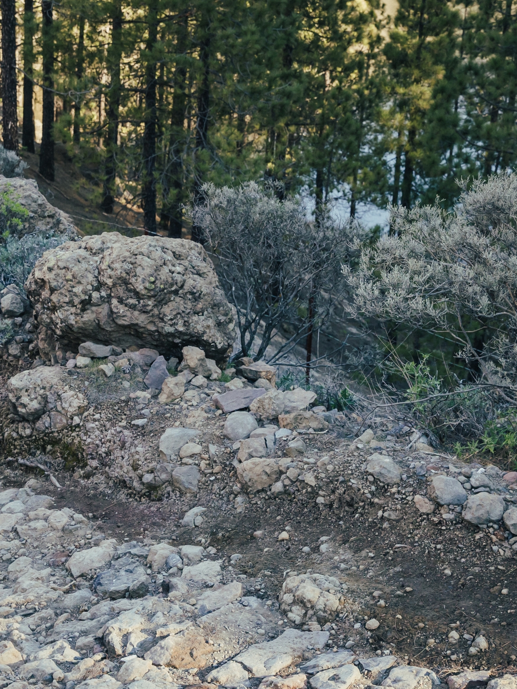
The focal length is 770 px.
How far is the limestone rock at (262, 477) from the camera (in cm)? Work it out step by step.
Endpoints: (236, 471), (282, 471)
True size ≈ 30.4 cm
Apparent size = 282 - 236 = 46 px
Depth = focal length * true size / apparent size = 770 * 30.4 / 46 = 508.9 cm
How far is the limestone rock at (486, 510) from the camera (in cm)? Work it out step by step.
Endpoints: (463, 508), (504, 508)
True size ≈ 23.7 cm
Apparent size = 504 - 463 = 41 px
Depth = focal length * true size / apparent size = 770 * 23.7 / 41 = 445.1 cm
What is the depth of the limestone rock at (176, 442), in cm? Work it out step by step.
Endpoints: (161, 457), (190, 428)
True size ≈ 29.9 cm
Apparent size = sqrt((190 - 161)^2 + (457 - 428)^2) = 41 px
Depth = focal length * true size / apparent size = 770 * 29.9 / 41 = 561.5 cm
